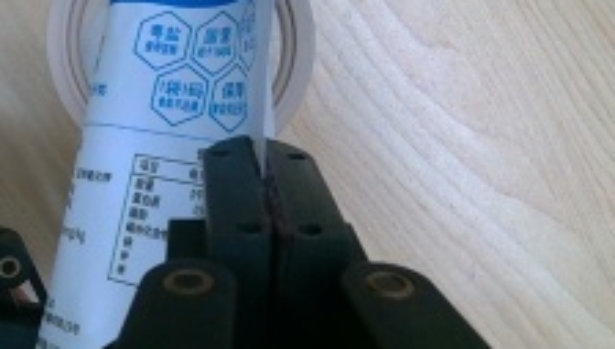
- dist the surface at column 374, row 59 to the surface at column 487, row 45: 5.4cm
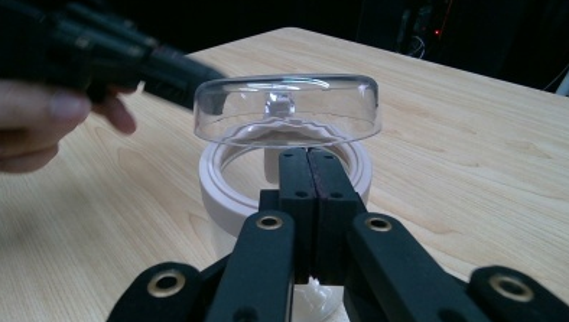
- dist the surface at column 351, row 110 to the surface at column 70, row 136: 33.2cm
